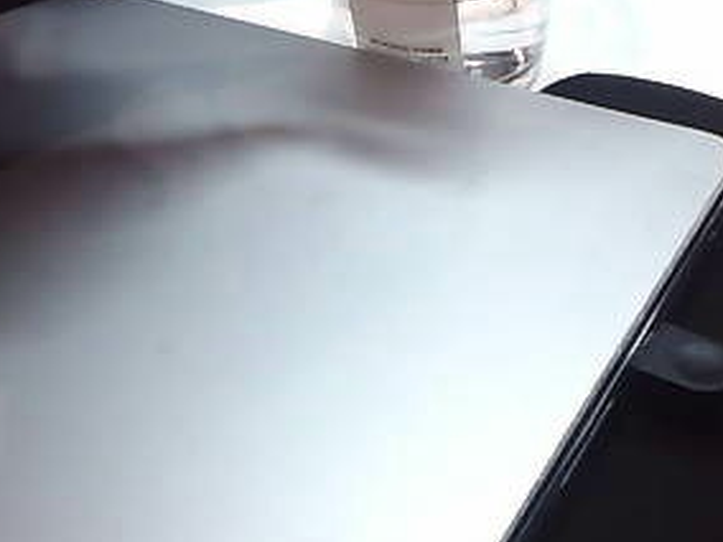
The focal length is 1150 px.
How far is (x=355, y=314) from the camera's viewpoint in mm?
237

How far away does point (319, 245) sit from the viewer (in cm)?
25.5

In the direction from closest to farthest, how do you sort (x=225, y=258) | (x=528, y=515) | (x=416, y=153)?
1. (x=528, y=515)
2. (x=225, y=258)
3. (x=416, y=153)

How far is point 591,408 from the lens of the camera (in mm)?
214

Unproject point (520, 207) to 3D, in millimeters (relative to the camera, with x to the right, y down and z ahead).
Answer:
(36, -14, 258)

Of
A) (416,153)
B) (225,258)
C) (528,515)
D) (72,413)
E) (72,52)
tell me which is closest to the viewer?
(528,515)

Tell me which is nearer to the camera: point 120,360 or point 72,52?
point 120,360

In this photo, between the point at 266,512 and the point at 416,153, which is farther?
the point at 416,153

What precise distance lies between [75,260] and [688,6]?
0.21 metres

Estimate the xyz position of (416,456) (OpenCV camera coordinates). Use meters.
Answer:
(0.010, 0.033, 0.207)

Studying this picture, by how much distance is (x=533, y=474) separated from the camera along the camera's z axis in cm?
20.1

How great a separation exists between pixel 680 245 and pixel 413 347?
0.06m

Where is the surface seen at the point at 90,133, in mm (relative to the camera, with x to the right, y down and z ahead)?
(-67, -34, 298)

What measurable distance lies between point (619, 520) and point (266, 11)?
9.22 inches

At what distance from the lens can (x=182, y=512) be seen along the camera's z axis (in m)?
0.20

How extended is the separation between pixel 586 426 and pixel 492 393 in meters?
0.02

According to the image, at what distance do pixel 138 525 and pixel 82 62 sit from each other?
16.2 cm

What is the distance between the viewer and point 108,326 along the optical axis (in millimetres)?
243

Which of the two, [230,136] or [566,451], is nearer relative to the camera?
[566,451]

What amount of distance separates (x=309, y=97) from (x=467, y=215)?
0.211ft

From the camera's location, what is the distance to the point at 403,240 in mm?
253

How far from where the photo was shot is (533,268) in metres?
0.24

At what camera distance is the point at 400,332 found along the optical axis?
0.23 meters
